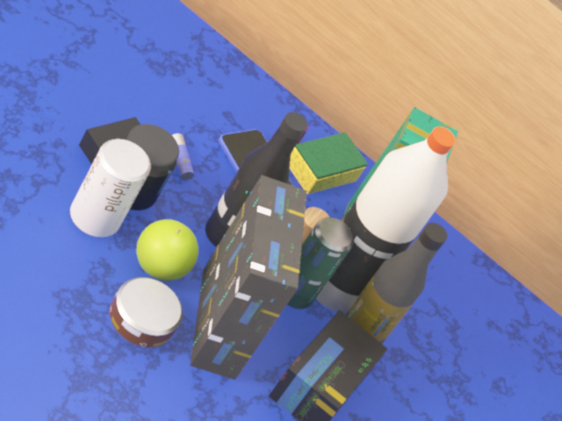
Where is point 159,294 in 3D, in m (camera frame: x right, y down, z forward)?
(-0.148, 0.102, 2.305)

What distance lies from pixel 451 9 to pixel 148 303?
708 millimetres

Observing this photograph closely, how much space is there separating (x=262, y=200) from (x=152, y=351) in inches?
9.13

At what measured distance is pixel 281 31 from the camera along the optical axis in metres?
2.90

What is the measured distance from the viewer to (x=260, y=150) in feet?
7.67

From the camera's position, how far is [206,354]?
2281 mm

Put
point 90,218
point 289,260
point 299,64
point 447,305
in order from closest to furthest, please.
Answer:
point 289,260 < point 90,218 < point 447,305 < point 299,64

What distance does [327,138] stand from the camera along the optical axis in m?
2.59

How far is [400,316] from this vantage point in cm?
235.8

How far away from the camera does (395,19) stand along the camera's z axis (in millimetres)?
2774

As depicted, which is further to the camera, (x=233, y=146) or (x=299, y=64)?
(x=299, y=64)

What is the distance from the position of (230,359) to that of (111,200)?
0.24 m

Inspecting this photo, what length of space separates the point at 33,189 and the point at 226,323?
326 millimetres

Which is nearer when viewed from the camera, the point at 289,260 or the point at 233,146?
the point at 289,260

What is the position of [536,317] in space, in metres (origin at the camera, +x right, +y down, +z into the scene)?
(0.350, 0.147, 2.591)

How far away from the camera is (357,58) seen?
2847 mm

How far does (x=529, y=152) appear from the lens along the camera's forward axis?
2.76 m
